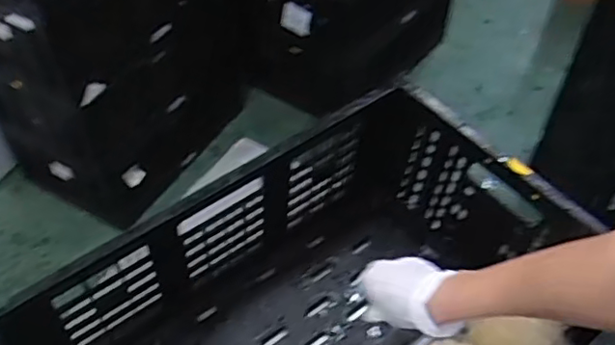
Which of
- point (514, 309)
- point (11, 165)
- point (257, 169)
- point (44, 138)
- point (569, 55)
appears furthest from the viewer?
point (569, 55)

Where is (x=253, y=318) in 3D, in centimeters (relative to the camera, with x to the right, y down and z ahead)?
(-7.4, 19.9, 82.1)

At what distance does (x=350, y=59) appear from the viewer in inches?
73.79

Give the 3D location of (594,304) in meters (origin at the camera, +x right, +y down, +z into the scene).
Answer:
(0.204, 0.095, 0.454)

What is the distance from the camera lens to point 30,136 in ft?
5.16

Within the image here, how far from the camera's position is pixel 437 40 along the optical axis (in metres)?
2.06

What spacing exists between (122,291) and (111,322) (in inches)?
2.08

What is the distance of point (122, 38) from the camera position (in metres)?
1.42

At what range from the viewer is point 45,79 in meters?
1.37

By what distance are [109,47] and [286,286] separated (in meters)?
0.82

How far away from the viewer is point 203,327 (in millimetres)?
809

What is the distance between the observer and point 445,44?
81.95 inches

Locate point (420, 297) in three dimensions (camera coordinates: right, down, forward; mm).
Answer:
(108, 121, 598)

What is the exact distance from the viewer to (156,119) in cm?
161.7

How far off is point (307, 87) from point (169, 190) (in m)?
0.54

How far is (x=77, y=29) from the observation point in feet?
4.26

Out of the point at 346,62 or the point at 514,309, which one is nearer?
the point at 514,309

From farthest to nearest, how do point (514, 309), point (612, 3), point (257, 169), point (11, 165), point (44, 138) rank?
1. point (11, 165)
2. point (44, 138)
3. point (612, 3)
4. point (257, 169)
5. point (514, 309)

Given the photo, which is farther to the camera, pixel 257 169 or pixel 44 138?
pixel 44 138

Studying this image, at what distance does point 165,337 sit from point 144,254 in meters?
0.17

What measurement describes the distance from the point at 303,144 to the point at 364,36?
113.1 cm

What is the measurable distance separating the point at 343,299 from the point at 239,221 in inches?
7.39
